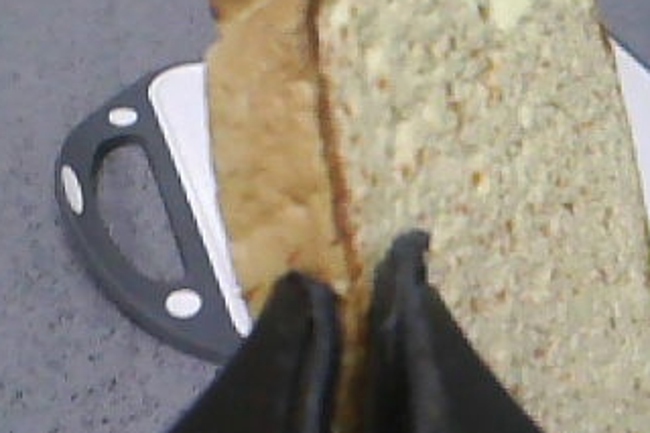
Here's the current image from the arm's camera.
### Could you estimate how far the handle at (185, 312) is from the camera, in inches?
About 17.0 in.

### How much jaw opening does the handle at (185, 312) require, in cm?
About 6.0 cm.

